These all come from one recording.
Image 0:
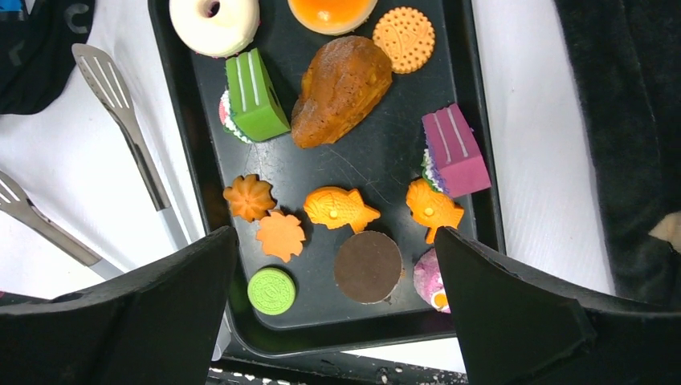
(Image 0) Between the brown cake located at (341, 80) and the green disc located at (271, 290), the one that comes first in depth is the brown cake.
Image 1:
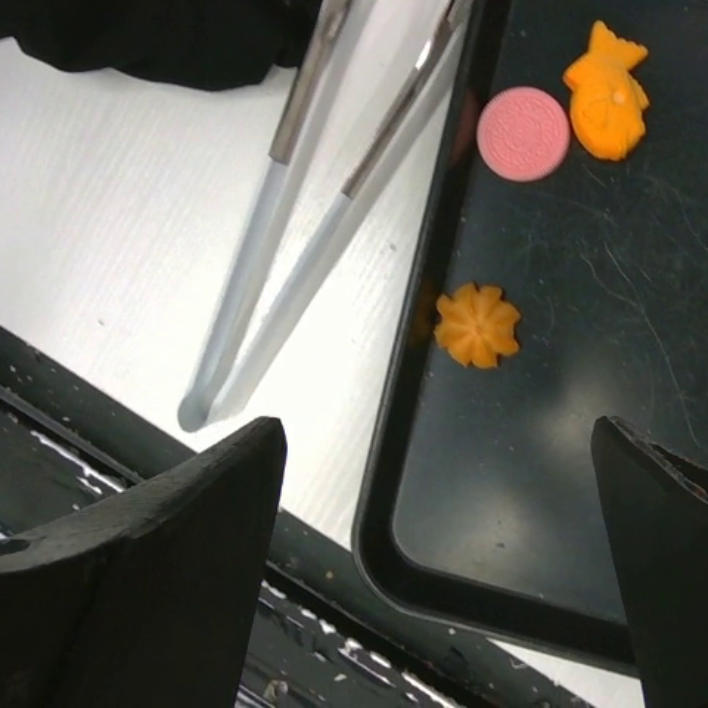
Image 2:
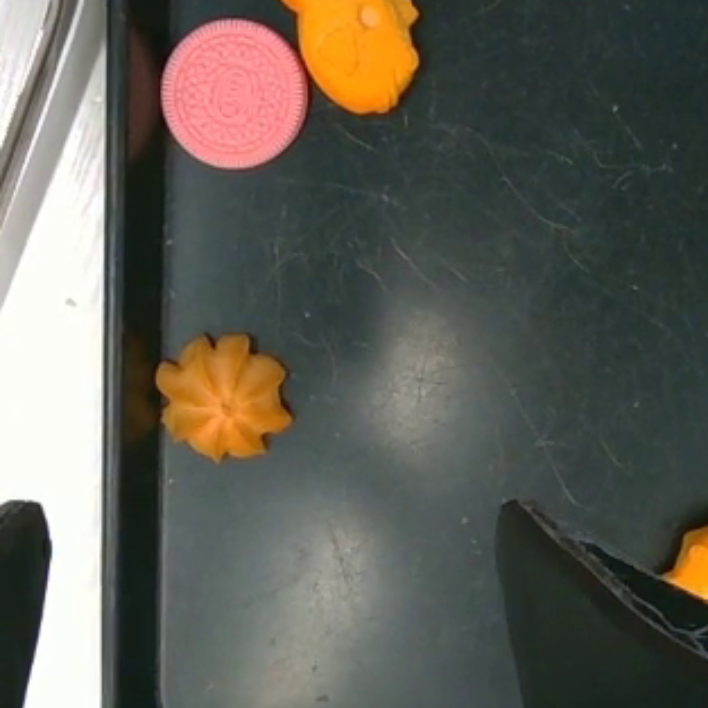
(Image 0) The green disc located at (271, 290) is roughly 4 cm across.
